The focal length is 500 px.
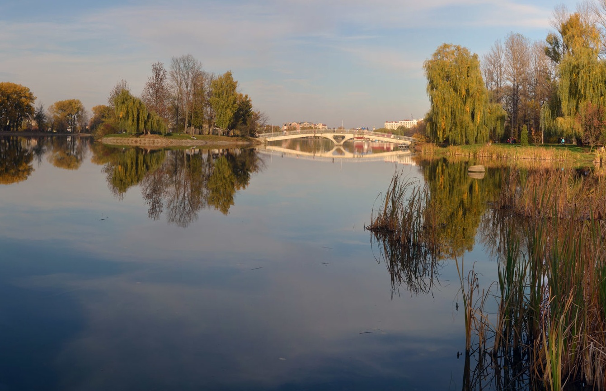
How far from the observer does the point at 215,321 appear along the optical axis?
472cm

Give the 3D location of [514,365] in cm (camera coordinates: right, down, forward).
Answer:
(175, 140, 414)

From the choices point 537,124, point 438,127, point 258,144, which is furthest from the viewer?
point 258,144

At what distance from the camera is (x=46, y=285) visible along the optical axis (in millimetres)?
5547

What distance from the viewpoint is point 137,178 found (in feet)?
54.6

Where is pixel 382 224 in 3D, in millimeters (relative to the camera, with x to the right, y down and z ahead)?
(1473, 528, 9242)

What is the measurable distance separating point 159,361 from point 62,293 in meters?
2.02

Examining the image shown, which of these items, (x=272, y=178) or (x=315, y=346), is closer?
(x=315, y=346)

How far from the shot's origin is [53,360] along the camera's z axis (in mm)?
3824

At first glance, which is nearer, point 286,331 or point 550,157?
point 286,331

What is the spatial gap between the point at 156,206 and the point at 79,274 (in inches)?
208

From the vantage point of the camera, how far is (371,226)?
30.8 ft

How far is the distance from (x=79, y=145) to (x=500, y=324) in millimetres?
44767

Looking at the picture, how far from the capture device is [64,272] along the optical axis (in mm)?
6047

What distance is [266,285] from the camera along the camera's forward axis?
5.91 m

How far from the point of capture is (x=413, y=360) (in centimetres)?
416

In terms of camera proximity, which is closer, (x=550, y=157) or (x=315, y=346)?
(x=315, y=346)

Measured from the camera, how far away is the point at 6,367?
12.0 ft

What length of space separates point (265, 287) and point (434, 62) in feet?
108

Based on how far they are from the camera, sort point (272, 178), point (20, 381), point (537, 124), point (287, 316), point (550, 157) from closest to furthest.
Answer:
point (20, 381)
point (287, 316)
point (272, 178)
point (550, 157)
point (537, 124)

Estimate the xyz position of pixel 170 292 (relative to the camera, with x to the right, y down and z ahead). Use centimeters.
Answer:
(-145, 106, 546)

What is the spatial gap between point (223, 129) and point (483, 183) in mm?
47781

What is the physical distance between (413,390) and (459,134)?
107ft
